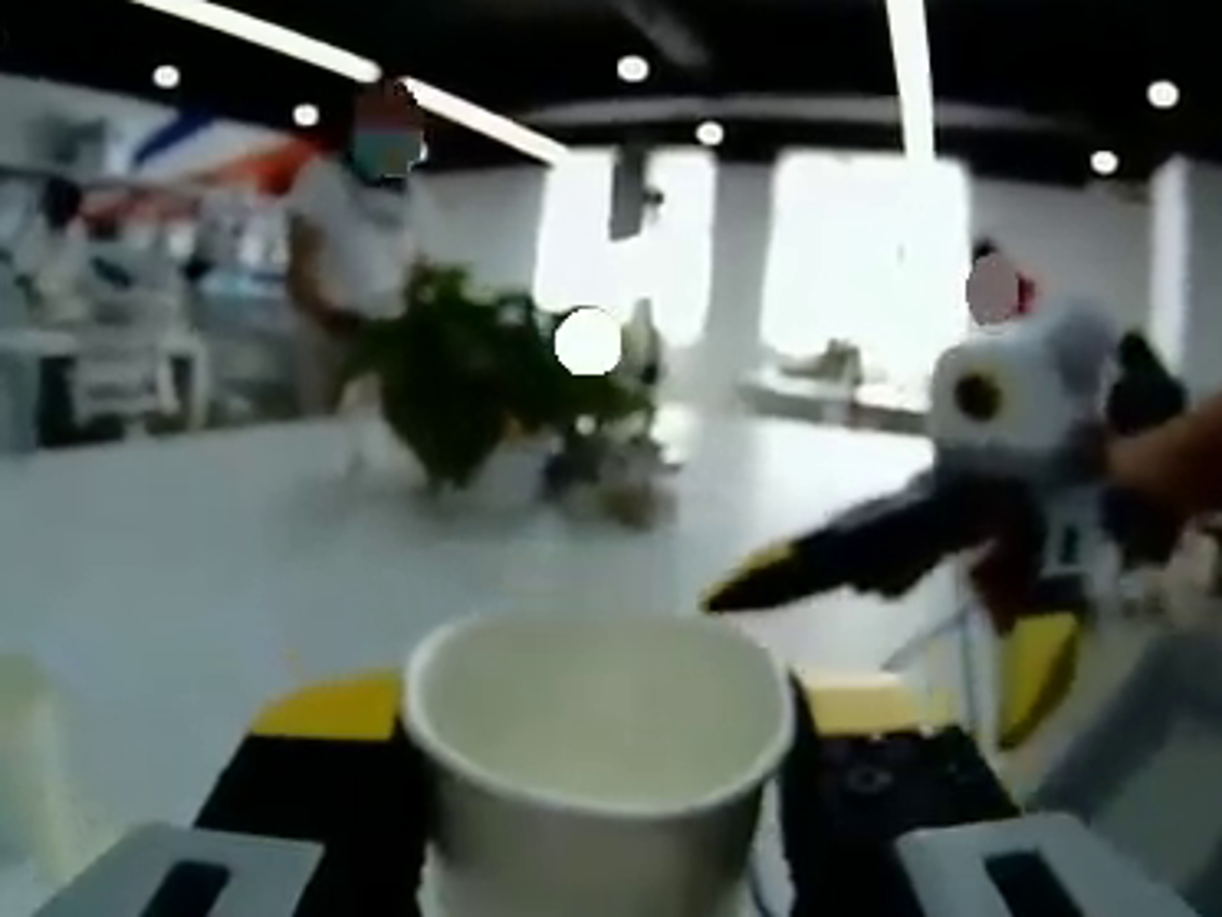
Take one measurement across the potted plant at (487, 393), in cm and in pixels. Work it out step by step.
Physical size ≈ 23.1 cm
Edge pixels: (425, 470), (550, 317)
Apparent size = √((550 - 425)² + (470 - 317)²) = 198 px
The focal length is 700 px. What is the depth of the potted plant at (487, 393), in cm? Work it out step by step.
Distance = focal length × physical size / apparent size = 700 × 23.1 / 198 = 81.7 cm
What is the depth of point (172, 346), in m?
2.562
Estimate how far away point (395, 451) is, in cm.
103.8
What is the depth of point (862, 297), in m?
4.885
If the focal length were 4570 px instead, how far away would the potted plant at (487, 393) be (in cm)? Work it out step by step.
Distance = focal length × physical size / apparent size = 4570 × 23.1 / 198 = 533.2 cm
